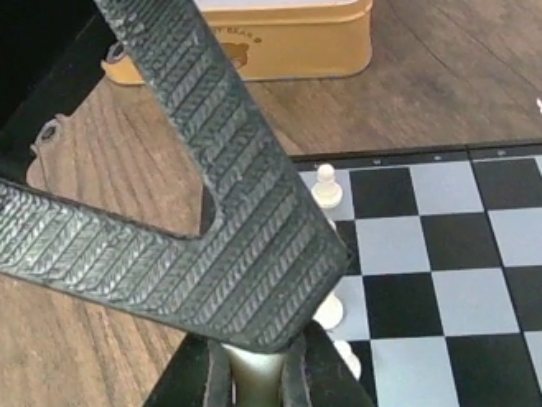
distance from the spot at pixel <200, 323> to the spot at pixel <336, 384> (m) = 0.017
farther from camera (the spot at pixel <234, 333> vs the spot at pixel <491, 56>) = spot at pixel <491, 56>
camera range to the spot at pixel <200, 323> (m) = 0.073
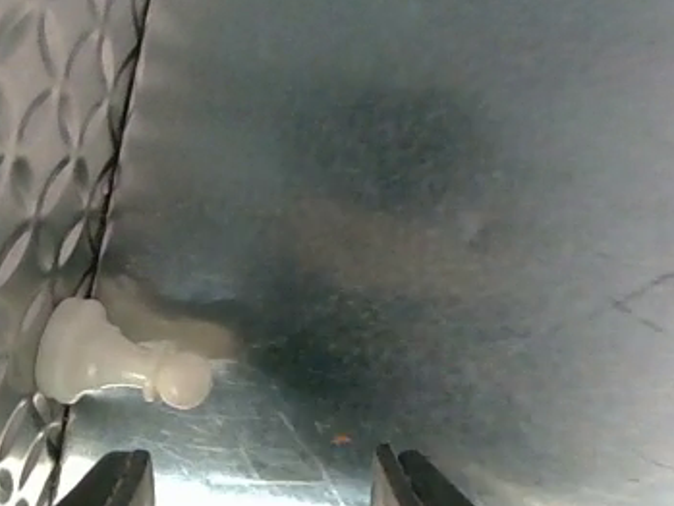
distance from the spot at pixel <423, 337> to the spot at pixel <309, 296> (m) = 0.018
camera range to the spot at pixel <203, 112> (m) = 0.115
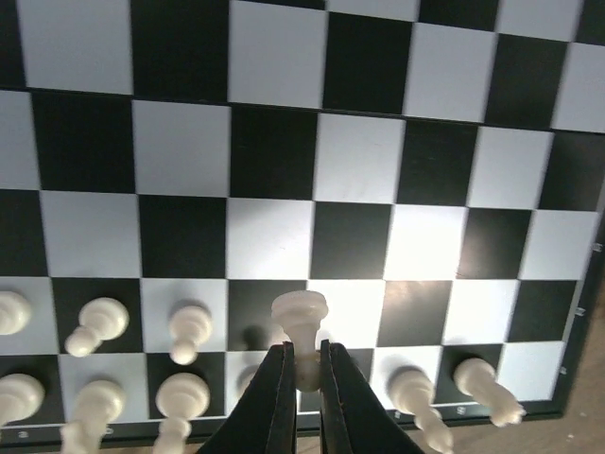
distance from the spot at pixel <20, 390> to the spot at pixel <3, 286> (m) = 0.040
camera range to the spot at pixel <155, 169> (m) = 0.128
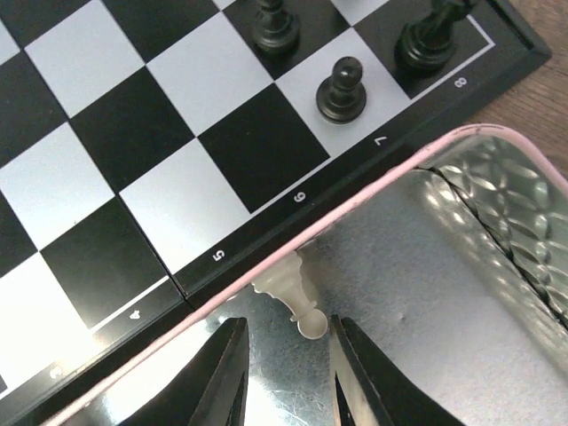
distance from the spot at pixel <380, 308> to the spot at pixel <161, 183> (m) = 0.085
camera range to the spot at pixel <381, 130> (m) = 0.112
